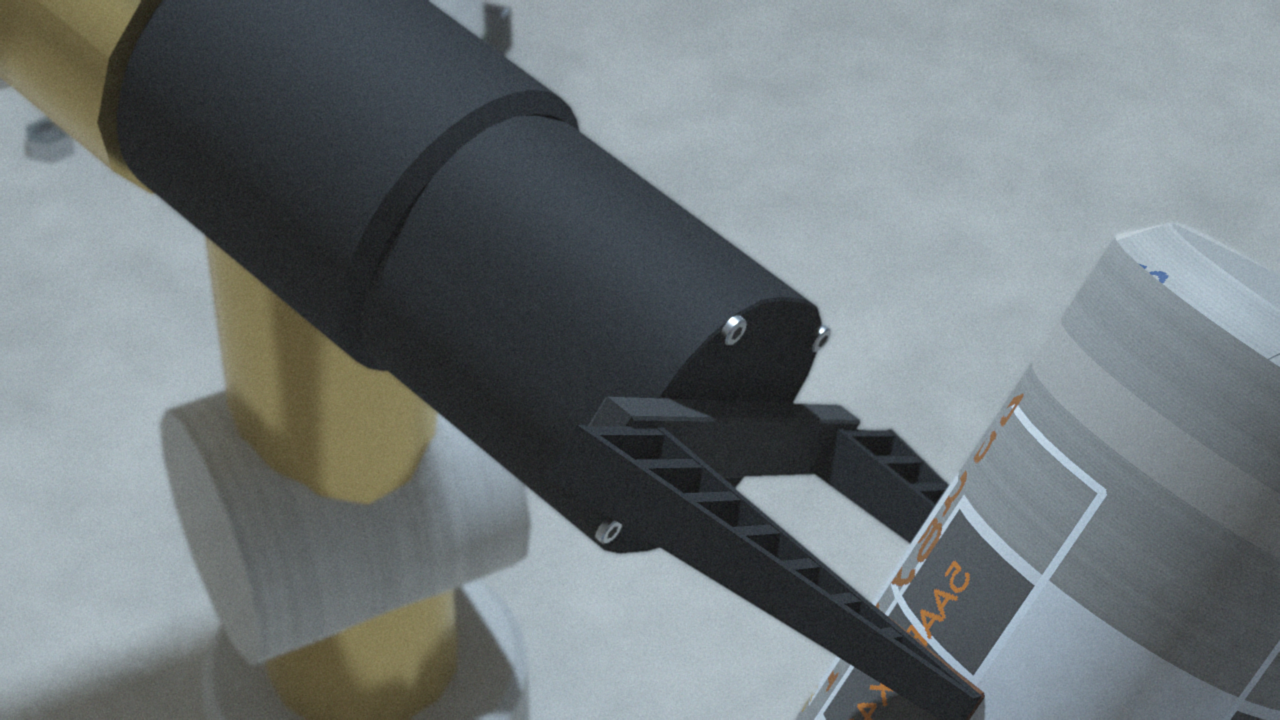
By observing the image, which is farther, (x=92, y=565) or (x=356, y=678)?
(x=92, y=565)

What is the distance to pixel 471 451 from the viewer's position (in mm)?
736

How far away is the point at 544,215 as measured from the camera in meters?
0.403

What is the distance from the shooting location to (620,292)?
1.296 feet

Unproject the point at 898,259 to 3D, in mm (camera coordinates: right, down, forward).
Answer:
(108, -42, 1026)

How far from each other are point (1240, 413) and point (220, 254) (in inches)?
15.23

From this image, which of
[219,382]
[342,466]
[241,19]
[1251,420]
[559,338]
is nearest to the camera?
[1251,420]

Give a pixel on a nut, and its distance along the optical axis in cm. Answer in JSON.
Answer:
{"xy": [48, 141], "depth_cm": 107.5}

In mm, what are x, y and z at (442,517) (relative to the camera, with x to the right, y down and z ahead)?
(-59, 47, 734)

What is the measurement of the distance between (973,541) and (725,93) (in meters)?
0.769

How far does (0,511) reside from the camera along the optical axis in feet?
3.006

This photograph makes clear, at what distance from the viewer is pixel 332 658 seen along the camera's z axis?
768 millimetres

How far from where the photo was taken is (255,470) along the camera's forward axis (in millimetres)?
716

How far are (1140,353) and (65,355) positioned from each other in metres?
0.702

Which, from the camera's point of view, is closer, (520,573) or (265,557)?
(265,557)

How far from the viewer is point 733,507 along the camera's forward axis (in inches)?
14.53

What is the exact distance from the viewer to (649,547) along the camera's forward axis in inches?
16.59

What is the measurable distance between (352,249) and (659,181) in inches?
26.00
